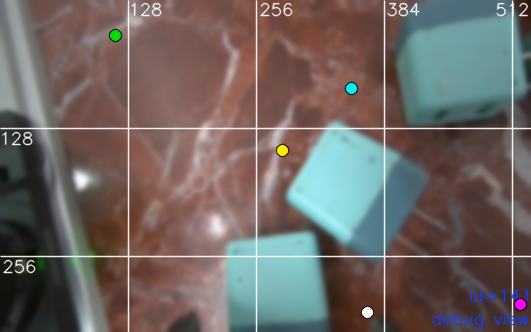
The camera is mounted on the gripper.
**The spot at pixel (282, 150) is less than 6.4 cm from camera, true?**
no

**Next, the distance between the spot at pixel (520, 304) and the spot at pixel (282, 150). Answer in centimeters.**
12.5

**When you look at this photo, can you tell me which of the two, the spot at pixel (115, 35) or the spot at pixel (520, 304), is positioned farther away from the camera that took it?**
spot at pixel (115, 35)

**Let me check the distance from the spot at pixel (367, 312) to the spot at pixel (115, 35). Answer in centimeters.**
22.1

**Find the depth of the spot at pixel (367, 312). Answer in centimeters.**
11.0

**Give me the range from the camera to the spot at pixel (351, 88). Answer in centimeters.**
13.4

